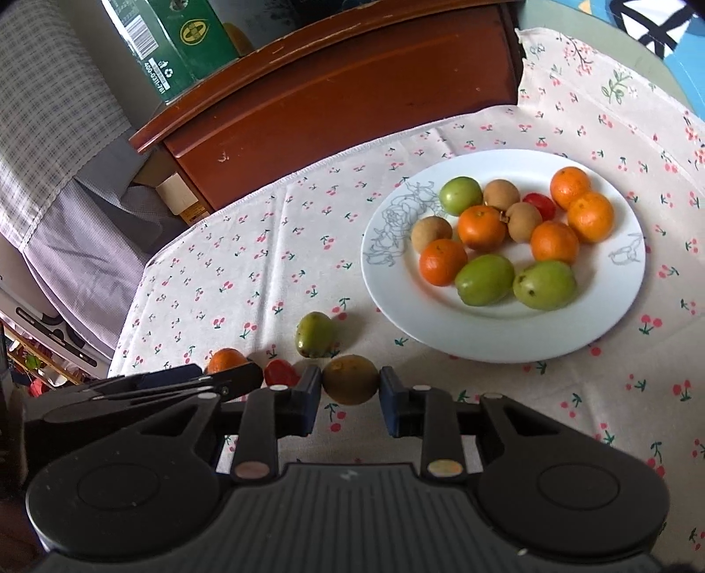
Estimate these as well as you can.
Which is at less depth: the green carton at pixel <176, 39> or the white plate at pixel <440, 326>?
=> The white plate
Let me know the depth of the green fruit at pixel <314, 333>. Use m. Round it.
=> About 0.20 m
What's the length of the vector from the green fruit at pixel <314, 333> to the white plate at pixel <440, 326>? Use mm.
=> About 78 mm
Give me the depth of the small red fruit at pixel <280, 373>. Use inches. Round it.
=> About 8 in
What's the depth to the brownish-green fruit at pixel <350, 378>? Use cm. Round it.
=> About 13 cm
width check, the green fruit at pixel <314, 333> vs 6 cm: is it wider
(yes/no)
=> No
